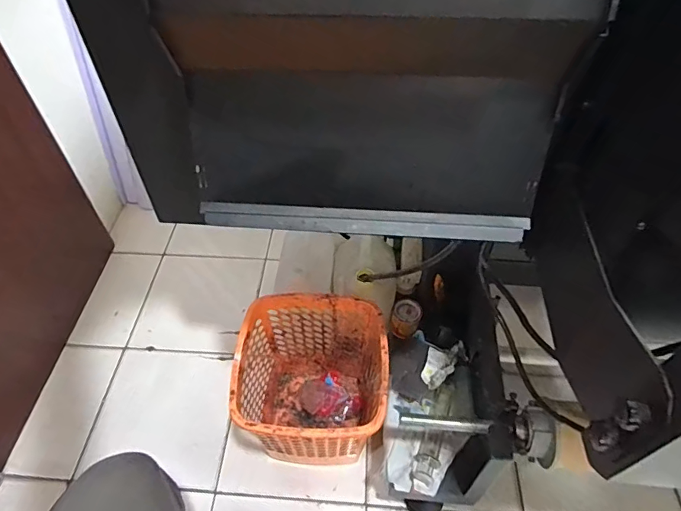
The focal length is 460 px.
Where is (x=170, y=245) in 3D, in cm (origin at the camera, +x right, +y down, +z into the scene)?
(-50.0, -3.0, 133.5)

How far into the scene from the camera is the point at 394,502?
90.7cm

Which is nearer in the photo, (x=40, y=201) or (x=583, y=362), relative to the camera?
(x=583, y=362)

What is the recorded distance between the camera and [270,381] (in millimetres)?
993

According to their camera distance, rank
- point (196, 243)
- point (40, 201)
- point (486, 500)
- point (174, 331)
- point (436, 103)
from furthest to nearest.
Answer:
point (196, 243)
point (174, 331)
point (40, 201)
point (486, 500)
point (436, 103)

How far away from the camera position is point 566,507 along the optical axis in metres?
0.876

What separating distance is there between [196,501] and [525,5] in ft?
3.191

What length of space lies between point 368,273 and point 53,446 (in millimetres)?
777

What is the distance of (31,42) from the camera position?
90.0cm

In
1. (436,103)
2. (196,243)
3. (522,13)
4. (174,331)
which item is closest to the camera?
(522,13)

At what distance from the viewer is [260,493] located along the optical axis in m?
0.922

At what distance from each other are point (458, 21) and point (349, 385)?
2.737 feet

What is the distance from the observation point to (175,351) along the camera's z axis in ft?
3.704

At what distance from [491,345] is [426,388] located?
0.199 meters

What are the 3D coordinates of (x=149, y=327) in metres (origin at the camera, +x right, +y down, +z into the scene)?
(-0.489, 0.182, 1.162)

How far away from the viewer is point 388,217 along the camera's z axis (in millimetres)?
491

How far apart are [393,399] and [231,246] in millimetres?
735

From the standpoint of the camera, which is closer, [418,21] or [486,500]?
[418,21]

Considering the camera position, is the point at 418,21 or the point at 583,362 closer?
the point at 418,21

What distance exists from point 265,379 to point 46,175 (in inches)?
26.99

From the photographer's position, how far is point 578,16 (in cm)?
34.6

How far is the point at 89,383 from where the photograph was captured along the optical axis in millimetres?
1060

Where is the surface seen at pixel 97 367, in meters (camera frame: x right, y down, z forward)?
(-0.581, 0.266, 1.084)
